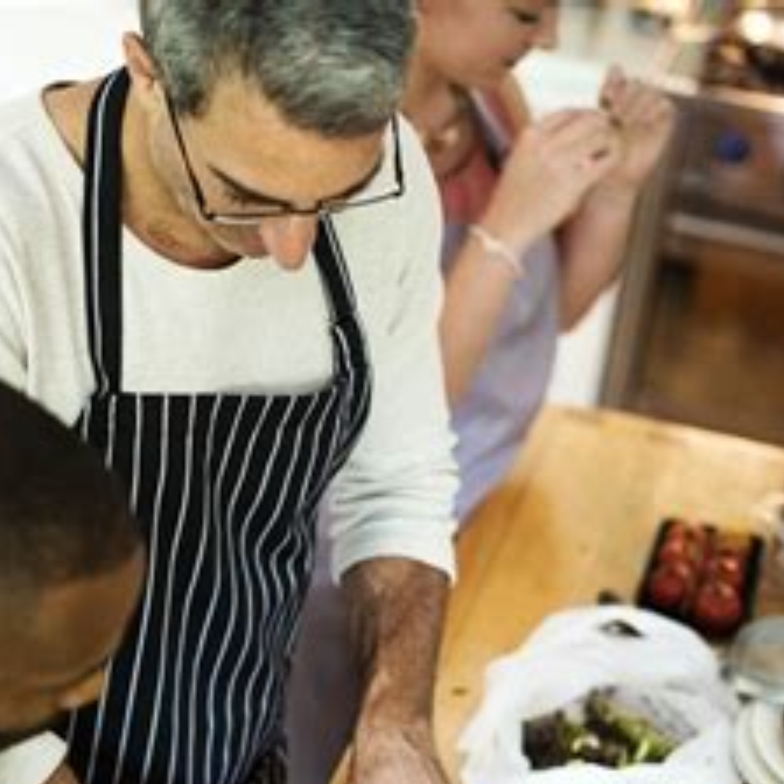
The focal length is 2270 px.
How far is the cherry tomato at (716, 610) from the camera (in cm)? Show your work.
Edge pixels: (719, 580), (719, 638)
True size ≈ 5.9 cm
Apparent size = 638 - 580 = 58 px
Depth = focal length · true size / apparent size = 2270 · 5.9 / 58 = 230.9 cm
